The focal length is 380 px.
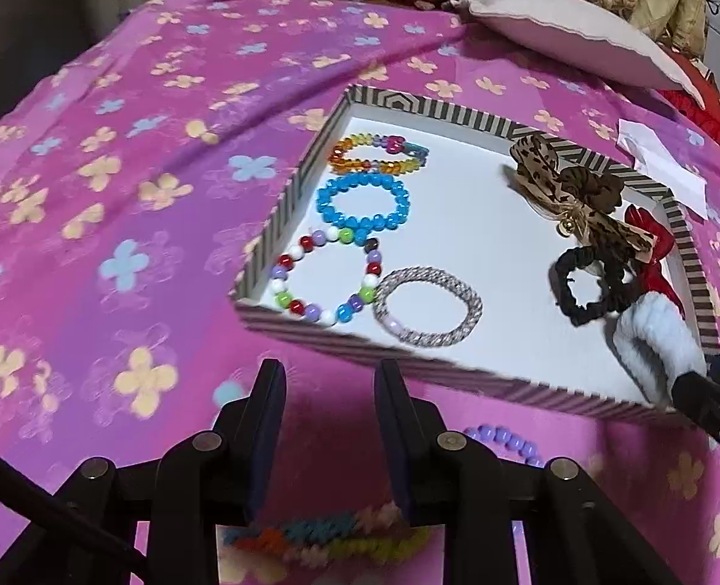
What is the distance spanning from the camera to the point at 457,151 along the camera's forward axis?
0.31 m

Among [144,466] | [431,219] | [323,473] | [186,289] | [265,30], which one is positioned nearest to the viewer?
[144,466]

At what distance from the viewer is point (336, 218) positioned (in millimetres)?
247

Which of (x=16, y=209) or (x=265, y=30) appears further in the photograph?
(x=265, y=30)

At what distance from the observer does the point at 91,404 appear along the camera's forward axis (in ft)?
0.57

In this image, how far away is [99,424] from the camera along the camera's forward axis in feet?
0.56

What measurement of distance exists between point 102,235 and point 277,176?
0.477 feet

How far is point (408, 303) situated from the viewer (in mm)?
226

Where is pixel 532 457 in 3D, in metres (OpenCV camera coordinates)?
(0.097, 0.092, 0.181)

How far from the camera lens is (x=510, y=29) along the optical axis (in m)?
0.40

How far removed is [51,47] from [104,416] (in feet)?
4.40

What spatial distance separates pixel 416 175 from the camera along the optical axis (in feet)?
0.94

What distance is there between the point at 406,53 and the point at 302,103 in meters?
0.18

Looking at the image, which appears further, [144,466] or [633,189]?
[633,189]

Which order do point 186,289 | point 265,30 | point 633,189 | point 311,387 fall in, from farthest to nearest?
point 265,30
point 633,189
point 186,289
point 311,387

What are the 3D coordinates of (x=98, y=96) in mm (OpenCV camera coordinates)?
(-330, -247, 347)

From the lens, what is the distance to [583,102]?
414 mm

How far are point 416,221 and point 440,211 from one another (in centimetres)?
2.2

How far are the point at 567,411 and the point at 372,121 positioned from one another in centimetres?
28.1

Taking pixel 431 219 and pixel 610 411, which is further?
pixel 431 219

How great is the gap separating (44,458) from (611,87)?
2.666 feet

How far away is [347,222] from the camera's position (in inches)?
9.64

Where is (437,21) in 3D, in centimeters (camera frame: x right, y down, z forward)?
(13.8, -44.3, 49.9)
